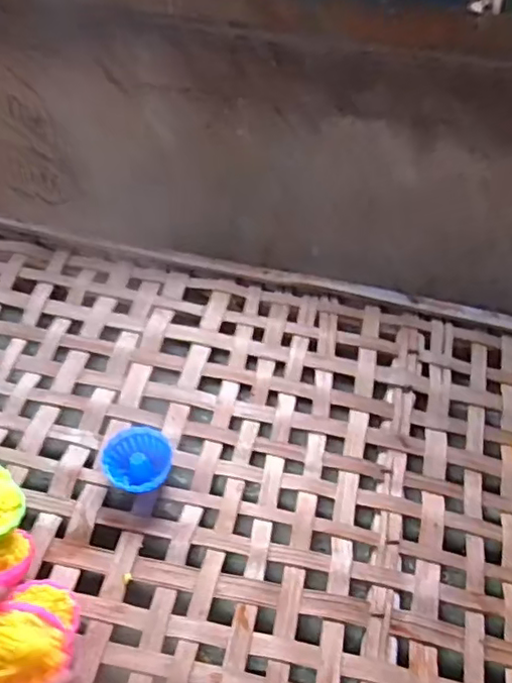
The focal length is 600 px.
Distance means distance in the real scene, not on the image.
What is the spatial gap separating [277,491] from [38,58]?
22.56 inches

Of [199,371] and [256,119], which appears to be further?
[256,119]

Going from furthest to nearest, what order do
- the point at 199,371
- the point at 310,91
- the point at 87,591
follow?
the point at 310,91, the point at 199,371, the point at 87,591

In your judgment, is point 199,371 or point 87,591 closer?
point 87,591

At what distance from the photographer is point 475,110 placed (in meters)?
0.778

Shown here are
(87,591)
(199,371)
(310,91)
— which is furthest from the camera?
(310,91)

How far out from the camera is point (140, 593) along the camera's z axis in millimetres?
449

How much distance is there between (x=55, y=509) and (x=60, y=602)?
10.3cm

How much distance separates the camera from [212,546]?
480 mm

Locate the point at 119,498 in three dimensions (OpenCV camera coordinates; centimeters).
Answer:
(-12.2, 14.4, 51.5)

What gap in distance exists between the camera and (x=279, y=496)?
0.522 m

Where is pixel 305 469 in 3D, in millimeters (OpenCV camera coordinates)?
(46, 124, 547)

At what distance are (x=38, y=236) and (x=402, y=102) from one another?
1.423ft

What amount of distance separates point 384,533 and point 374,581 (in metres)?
0.049

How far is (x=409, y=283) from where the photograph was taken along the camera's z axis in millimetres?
872

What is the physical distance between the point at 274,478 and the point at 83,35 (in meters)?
0.540

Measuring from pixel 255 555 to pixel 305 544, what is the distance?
1.77 inches

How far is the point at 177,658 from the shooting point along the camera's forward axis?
1.338 ft

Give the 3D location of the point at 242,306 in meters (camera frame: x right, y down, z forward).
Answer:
(-0.015, -0.023, 0.689)

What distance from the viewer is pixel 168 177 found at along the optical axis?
836 mm

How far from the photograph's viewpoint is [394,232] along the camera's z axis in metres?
0.845

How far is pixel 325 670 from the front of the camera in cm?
40.5
